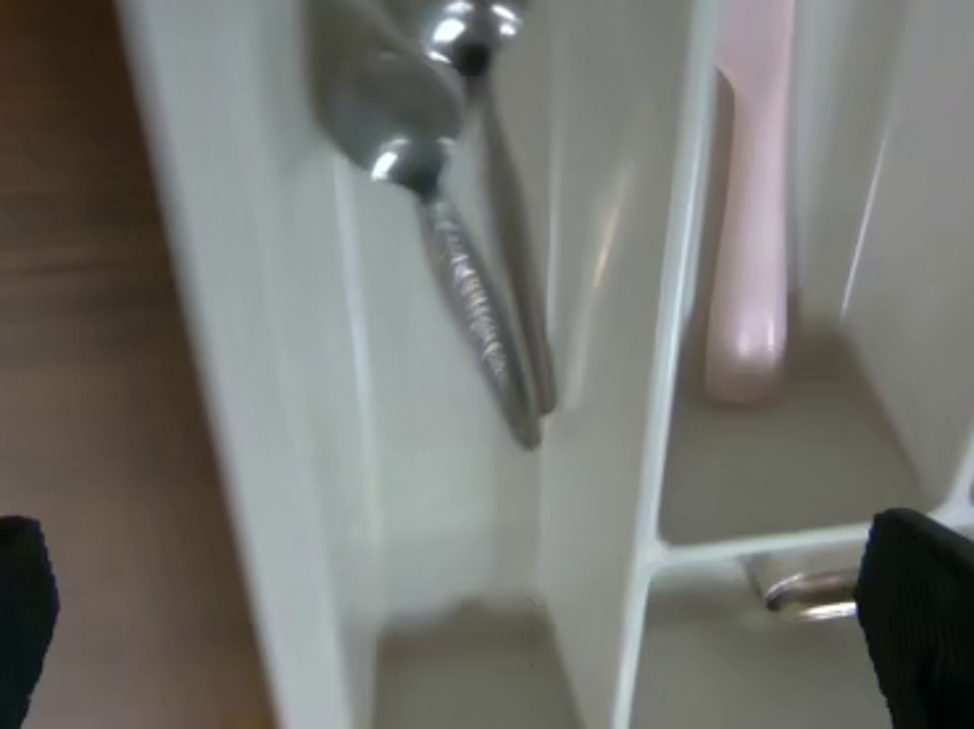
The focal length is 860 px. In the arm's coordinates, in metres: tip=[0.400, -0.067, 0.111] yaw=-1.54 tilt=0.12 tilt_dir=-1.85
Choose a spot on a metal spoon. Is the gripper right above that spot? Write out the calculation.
Metal spoon: at (393, 114)
Going straight down, the gripper lands at: (403, 180)
Offset right in the picture ~ -0.002 m
Offset up in the picture ~ 0.015 m
Picture right, in the arm's axes = (cos(yaw), sin(yaw)) = (cos(-1.54), sin(-1.54)) = (0.031, -1.000)
Picture up, in the arm's axes = (-sin(yaw), cos(yaw)) = (1.000, 0.031)
Move = offset right * picture right + offset up * picture up = -0.002 * (0.031, -1.000) + 0.015 * (1.000, 0.031) = (0.015, 0.002) m
Goal = tip + move = (0.400, -0.067) + (0.015, 0.002) = (0.415, -0.065) m
Distance to move = sqrt(0.015**2 + 0.002**2) = 0.015 m
Lined up (within 0.02 m)? 0.015 < 0.02, so yes
